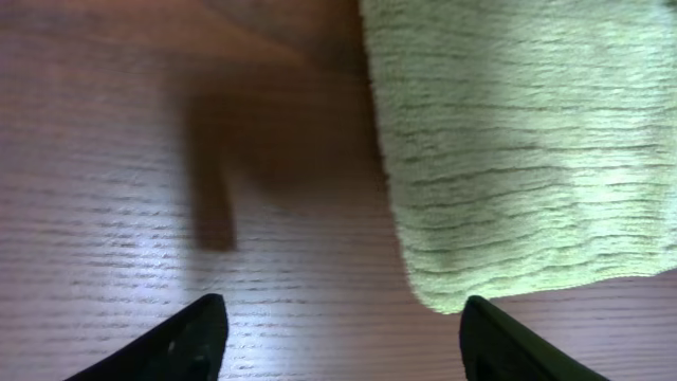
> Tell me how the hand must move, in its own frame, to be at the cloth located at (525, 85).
Right 6.7 cm / up 5.3 cm / forward 5.6 cm
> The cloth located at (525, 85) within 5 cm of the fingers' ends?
No
